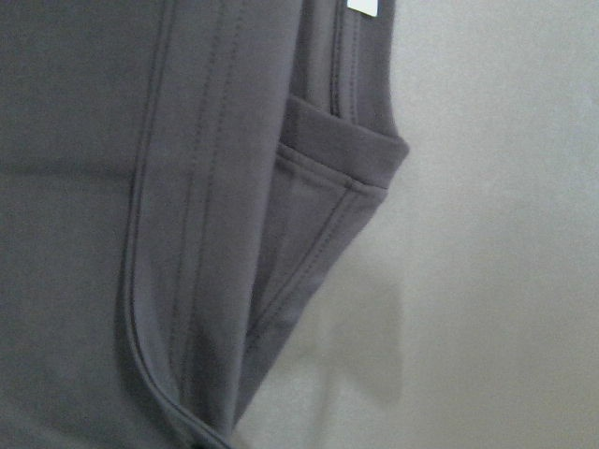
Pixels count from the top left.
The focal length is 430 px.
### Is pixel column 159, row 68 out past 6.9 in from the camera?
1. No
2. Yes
1.

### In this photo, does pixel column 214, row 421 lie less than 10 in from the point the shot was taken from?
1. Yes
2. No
1.

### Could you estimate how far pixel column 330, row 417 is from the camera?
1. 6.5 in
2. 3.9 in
1.

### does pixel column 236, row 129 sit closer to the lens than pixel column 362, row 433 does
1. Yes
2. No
1.

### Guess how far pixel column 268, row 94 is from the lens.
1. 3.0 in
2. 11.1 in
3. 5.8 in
3.

